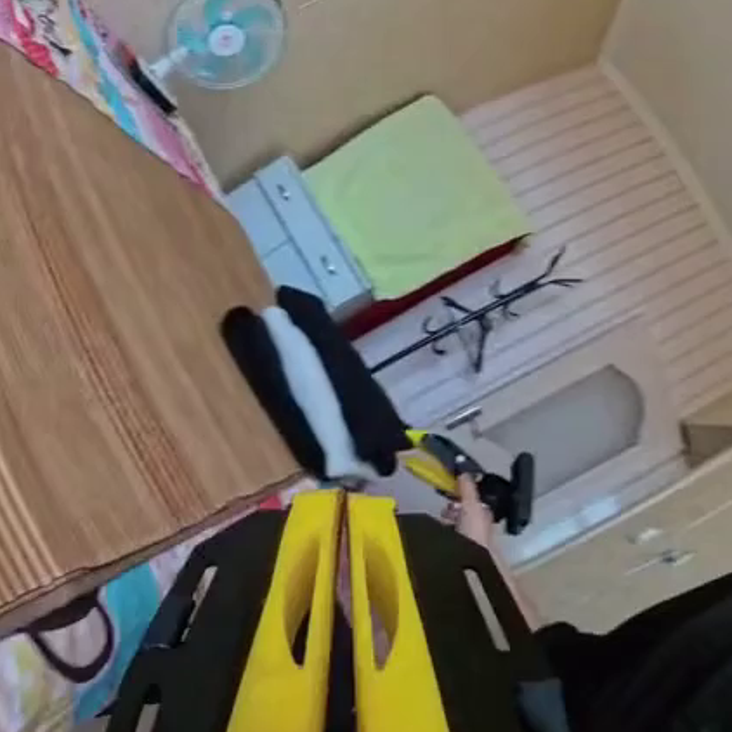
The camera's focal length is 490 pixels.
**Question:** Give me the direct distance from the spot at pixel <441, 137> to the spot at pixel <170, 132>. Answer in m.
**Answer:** 1.68 m

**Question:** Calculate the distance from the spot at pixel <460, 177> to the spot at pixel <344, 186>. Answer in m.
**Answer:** 0.61 m

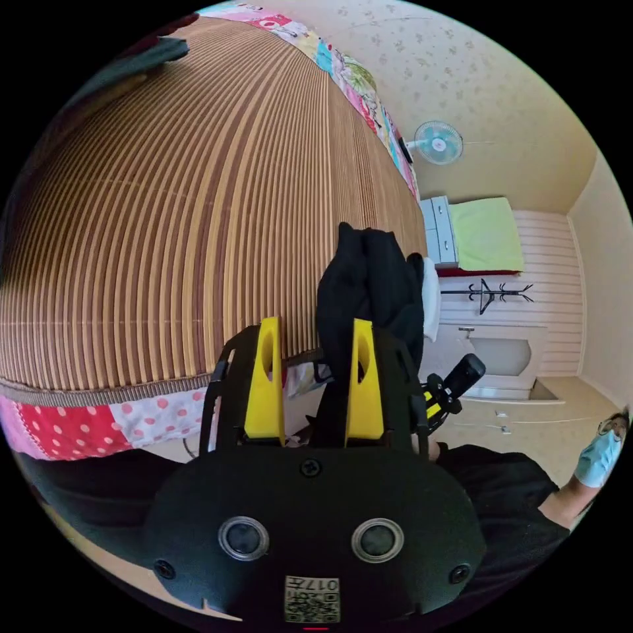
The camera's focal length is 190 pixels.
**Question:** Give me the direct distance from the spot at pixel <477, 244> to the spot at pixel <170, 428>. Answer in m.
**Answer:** 2.74 m

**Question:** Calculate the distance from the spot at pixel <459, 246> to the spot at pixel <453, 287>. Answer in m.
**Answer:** 0.55 m

